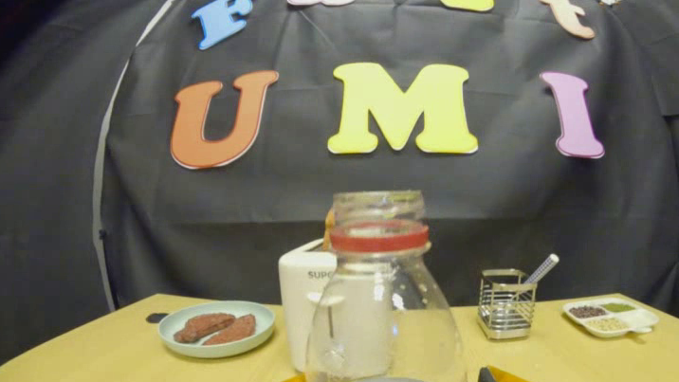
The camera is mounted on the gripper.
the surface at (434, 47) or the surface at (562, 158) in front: the surface at (562, 158)
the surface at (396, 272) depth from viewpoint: 94mm
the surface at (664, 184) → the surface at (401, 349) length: 1074mm
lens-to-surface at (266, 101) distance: 752mm
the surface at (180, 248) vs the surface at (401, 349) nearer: the surface at (401, 349)
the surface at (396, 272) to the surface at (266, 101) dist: 750mm
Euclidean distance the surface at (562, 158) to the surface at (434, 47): 471mm
